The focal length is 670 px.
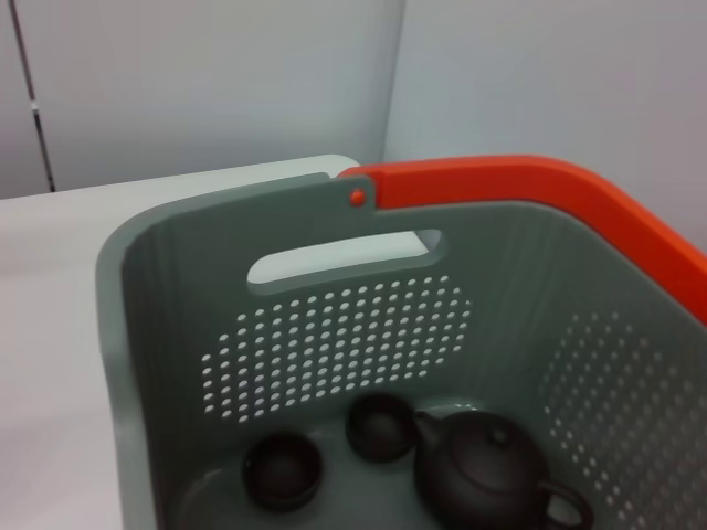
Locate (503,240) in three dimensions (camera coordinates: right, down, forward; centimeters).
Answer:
(8.6, -1.7, 40.2)

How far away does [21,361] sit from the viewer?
0.47 meters

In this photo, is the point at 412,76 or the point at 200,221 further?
the point at 412,76

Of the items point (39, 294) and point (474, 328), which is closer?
point (474, 328)

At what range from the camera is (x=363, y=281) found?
37.7 cm

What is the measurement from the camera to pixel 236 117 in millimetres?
681

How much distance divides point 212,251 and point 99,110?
1.221ft

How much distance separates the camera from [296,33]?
0.64m

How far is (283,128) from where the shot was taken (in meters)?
0.71

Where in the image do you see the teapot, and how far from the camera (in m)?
[486, 474], 0.387 m

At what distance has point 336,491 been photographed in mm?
415

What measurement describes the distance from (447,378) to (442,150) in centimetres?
25.9

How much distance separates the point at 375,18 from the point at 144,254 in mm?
441

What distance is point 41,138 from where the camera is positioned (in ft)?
2.03

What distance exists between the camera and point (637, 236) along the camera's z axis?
355 mm

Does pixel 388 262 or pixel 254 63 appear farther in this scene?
pixel 254 63

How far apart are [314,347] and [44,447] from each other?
18.4cm

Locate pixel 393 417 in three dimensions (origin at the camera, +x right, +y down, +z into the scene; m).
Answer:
(0.022, 0.099, 0.444)
